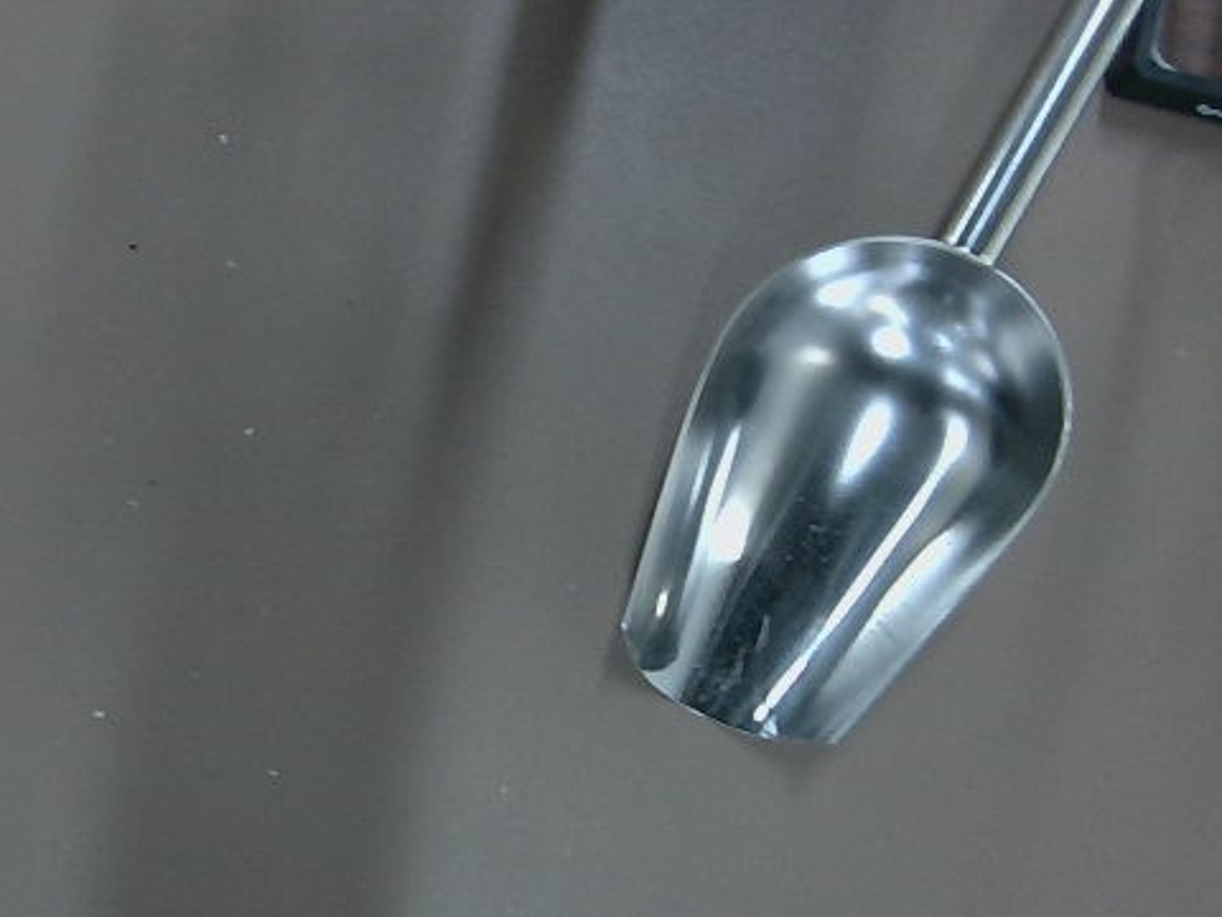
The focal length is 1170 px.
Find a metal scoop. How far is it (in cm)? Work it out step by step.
Position in the image: (877, 426)
Endpoints: (828, 250), (1062, 446)
Size in the image = sqrt((1062 - 828)**2 + (446 - 250)**2) = 305 px
Physical size ~ 8.3 cm
Distance from the camera = focal length * physical size / size in the image = 1170 * 8.3 / 305 = 31.8 cm
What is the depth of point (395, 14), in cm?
36.5
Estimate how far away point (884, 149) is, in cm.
36.2
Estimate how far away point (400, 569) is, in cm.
35.7
